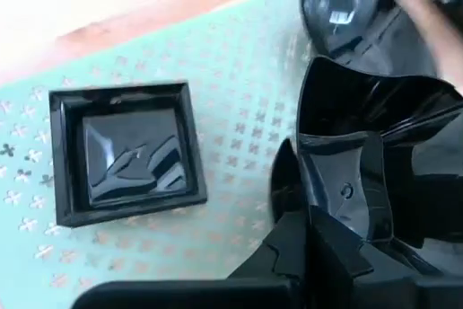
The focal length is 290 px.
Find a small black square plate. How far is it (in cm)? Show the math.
Pixel: (126, 162)
Opposite edges: (123, 87), (132, 215)
Apparent span = sqrt((132 - 123)^2 + (215 - 87)^2) = 128 px
Real span: about 6.3 cm
Depth = focal length * real span / apparent span = 290 * 6.3 / 128 = 14.3 cm
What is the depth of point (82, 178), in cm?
13.6
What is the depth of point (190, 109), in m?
0.153
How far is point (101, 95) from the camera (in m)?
0.140
